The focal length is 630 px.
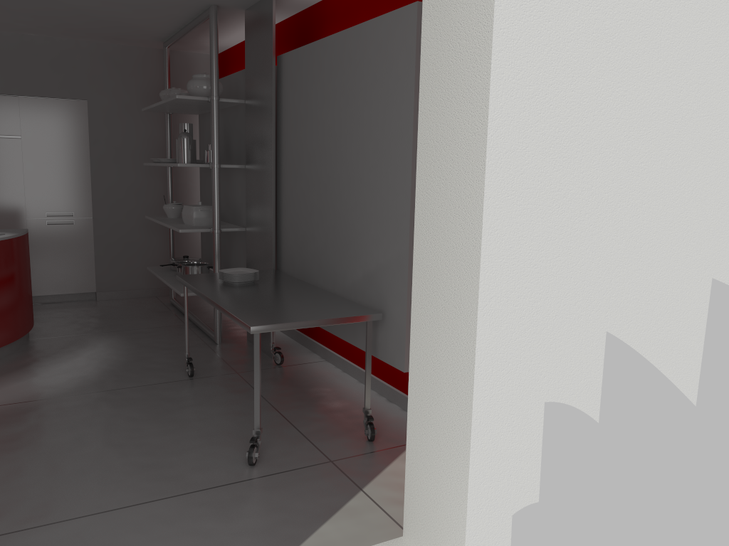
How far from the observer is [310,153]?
4080 mm

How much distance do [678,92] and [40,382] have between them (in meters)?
3.98

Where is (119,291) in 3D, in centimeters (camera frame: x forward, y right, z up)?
(668, -259, -20)

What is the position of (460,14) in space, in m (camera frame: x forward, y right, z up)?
(1.56, 0.24, 0.64)

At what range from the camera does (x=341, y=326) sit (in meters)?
3.83

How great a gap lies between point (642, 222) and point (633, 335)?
0.34 meters

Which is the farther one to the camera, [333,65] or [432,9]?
[333,65]

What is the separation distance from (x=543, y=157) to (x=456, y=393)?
2.14 feet

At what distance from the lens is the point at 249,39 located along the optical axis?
4.76 meters

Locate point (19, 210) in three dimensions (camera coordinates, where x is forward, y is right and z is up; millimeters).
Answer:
(6130, -3349, 612)

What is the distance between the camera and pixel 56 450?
315 cm

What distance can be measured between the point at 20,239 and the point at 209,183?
1909mm

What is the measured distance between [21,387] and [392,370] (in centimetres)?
236

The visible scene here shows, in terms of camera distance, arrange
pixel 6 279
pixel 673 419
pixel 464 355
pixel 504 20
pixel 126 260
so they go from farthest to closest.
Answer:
pixel 126 260 → pixel 6 279 → pixel 673 419 → pixel 464 355 → pixel 504 20

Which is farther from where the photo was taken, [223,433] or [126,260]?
[126,260]

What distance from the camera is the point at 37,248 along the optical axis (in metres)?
6.26

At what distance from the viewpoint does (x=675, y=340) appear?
1982 millimetres

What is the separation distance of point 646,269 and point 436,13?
3.13 ft

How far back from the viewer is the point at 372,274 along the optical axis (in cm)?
346

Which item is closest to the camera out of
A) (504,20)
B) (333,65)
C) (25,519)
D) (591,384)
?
(504,20)

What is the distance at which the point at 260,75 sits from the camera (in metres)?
4.60

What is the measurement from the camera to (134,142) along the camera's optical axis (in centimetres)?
654

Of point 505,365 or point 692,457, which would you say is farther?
point 692,457
